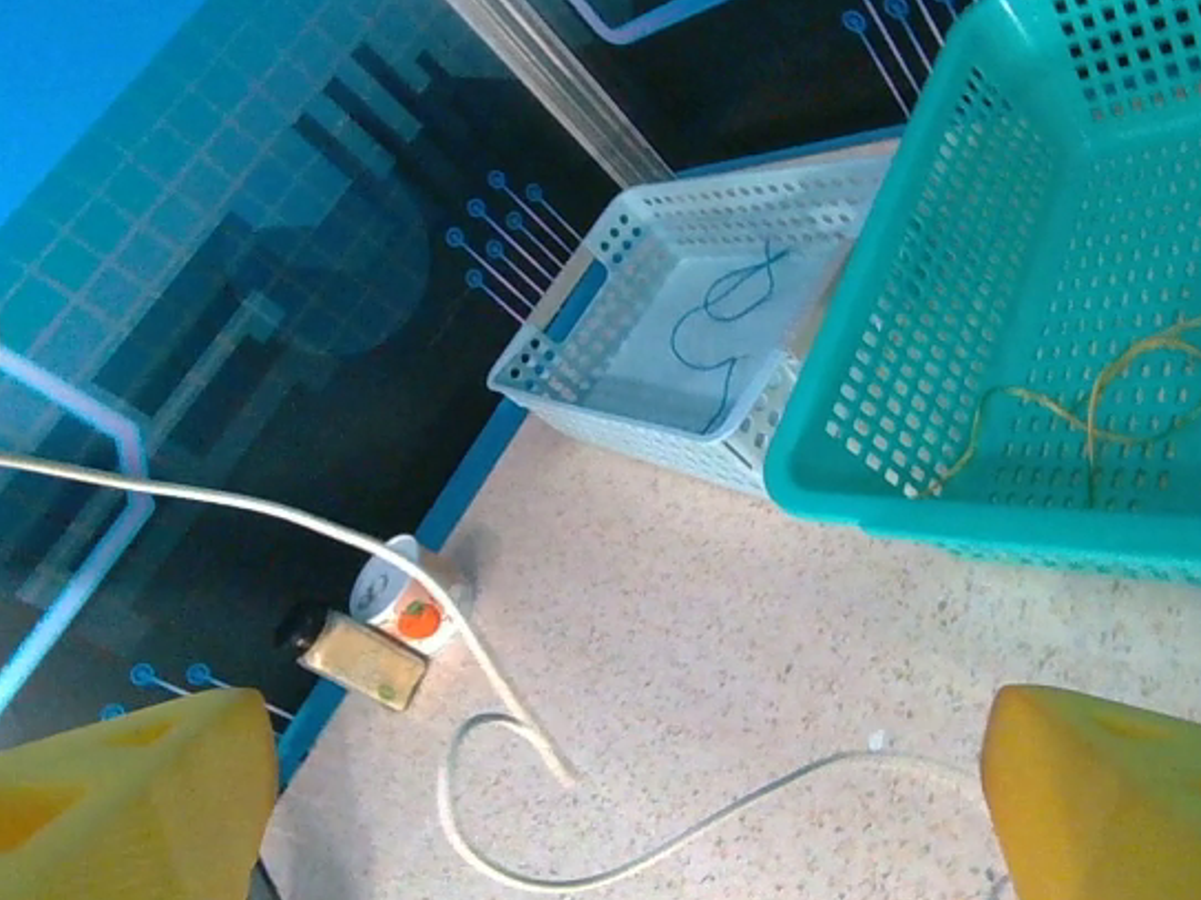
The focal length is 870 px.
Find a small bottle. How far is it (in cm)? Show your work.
Position in the image: (332, 646)
Endpoints: (283, 622), (417, 685)
Apparent size = sqrt((417 - 283)^2 + (685 - 622)^2) = 148 px
Real size ≈ 10.9 cm
Depth = focal length * real size / apparent size = 870 * 10.9 / 148 = 64.1 cm
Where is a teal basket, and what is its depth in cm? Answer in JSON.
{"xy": [1104, 175], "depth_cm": 48.9}
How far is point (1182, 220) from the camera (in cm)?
43.7
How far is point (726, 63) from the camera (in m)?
0.74
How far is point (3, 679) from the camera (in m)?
0.64
